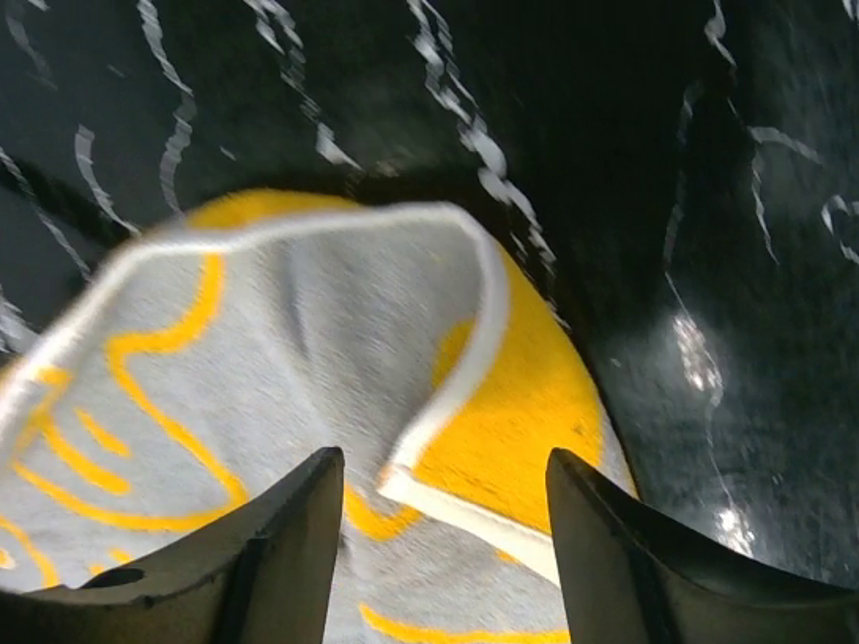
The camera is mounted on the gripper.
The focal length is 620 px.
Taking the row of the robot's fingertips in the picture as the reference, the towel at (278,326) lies above it.
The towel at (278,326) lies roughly 7 cm from the fingertips.
